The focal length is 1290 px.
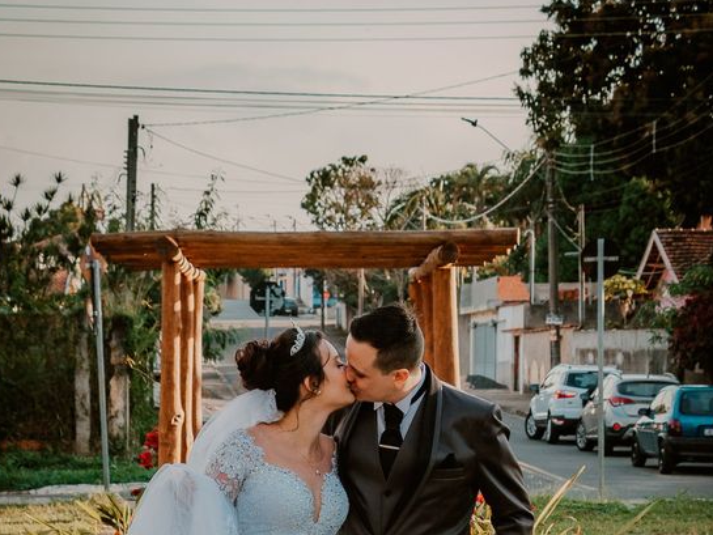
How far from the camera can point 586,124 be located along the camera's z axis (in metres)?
26.9

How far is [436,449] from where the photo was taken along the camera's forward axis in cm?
459

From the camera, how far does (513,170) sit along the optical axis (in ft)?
227

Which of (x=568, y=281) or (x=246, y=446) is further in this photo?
(x=568, y=281)

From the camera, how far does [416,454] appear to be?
4580 mm

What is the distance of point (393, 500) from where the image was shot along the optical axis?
4577 mm

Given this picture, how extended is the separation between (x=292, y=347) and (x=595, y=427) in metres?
20.7

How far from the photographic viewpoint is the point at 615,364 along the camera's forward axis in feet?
141

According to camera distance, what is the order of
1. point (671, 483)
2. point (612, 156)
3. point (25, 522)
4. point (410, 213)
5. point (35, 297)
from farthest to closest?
point (410, 213) > point (612, 156) > point (35, 297) > point (671, 483) > point (25, 522)

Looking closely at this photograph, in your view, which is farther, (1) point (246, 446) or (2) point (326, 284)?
(2) point (326, 284)

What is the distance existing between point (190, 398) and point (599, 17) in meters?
18.4

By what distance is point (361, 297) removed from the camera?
65.6 meters

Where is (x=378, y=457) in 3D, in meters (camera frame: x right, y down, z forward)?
(0.08, 0.69, 4.65)

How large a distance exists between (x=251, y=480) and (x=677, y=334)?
1087 inches

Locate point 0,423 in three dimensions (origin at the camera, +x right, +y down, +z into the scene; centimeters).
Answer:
(-595, 260, 2145)

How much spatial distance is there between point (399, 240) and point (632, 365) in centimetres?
3370

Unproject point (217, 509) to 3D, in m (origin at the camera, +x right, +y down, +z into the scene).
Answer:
(-0.49, 0.85, 4.52)

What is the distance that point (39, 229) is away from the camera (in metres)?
23.5

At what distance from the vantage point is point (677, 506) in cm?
1527

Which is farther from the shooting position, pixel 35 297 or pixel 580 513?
pixel 35 297

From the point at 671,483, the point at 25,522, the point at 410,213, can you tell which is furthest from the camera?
the point at 410,213

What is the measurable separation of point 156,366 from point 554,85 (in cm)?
1052

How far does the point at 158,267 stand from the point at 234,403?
19.0 ft
